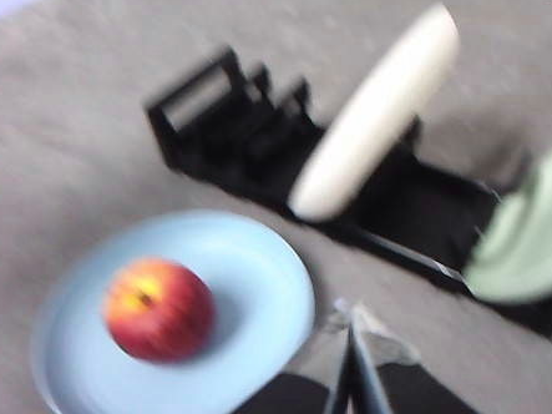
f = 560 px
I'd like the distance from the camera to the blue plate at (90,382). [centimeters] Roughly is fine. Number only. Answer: 41
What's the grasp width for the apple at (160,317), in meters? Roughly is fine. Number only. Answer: 0.08
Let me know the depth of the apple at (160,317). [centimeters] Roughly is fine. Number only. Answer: 38
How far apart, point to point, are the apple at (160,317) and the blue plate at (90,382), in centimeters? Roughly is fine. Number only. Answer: 9
